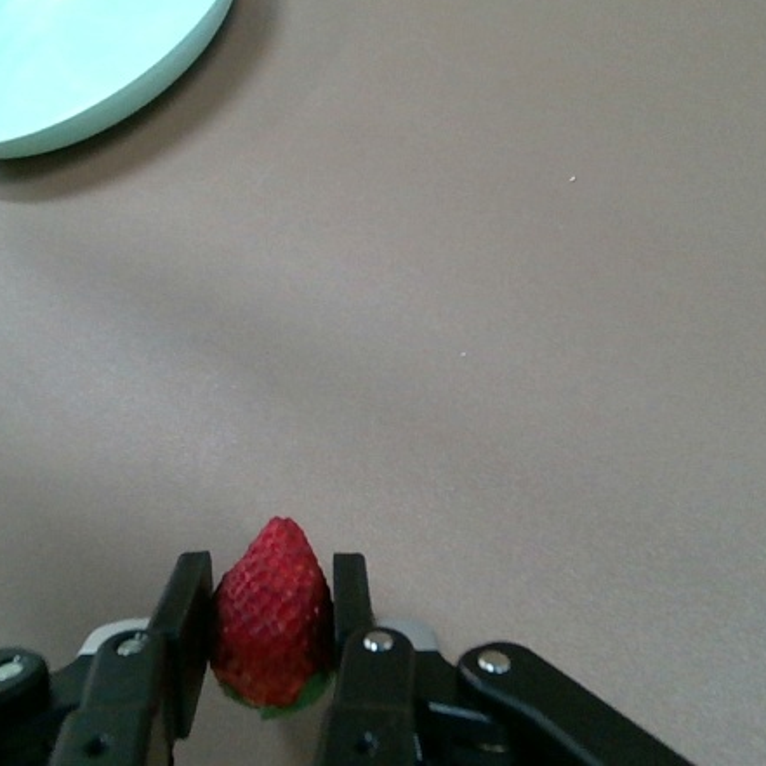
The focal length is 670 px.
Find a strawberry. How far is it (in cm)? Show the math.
Position in the image: (271, 614)
Endpoints: (268, 707), (279, 518)
Size in pixels = √((279 - 268)² + (707 - 518)²) = 189 px
Physical size ≈ 3.9 cm
Distance = focal length · physical size / size in pixels = 670 · 3.9 / 189 = 13.8 cm
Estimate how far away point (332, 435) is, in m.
0.206
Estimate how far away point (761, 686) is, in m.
0.149
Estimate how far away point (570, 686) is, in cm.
10.4
